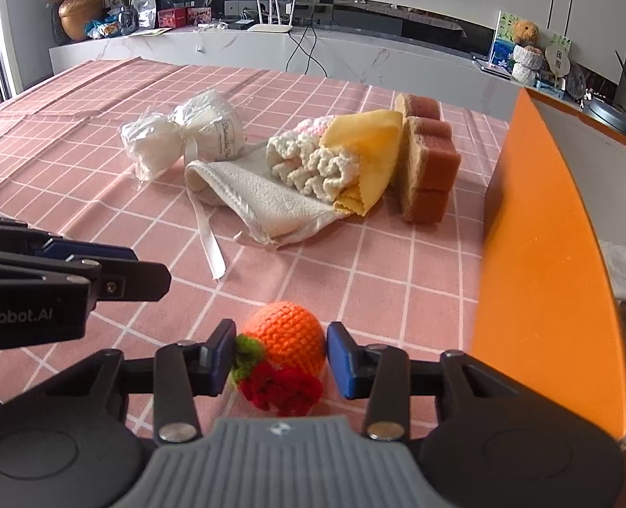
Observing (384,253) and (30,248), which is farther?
(384,253)

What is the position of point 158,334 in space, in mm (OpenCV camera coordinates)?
(-88, 47, 188)

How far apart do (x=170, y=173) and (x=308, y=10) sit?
1588mm

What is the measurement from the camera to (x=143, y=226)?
0.251 metres

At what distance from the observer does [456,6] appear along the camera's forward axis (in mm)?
1245

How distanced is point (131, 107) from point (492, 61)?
63.58 inches

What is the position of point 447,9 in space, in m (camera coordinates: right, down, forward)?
(0.650, -1.118, 1.272)

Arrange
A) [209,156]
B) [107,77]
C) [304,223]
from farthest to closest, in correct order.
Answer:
[107,77] → [209,156] → [304,223]

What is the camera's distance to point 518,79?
1.249 meters

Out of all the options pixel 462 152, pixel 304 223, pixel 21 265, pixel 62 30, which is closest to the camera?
pixel 21 265

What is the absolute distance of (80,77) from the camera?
1.884 ft

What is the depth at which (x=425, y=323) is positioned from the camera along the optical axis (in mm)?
210

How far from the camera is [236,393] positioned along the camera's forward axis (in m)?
0.169

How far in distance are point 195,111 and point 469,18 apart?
1.608 m

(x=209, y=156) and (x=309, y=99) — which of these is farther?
(x=309, y=99)

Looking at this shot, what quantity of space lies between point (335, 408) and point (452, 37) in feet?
5.753

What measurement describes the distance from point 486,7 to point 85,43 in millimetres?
2247

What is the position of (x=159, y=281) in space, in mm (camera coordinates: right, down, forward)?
(-73, 13, 160)

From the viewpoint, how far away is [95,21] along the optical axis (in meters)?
1.561

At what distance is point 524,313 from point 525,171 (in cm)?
10.4

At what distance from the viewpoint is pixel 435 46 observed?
1.426 m

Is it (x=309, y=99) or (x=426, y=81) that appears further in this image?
(x=426, y=81)

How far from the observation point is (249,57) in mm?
1462
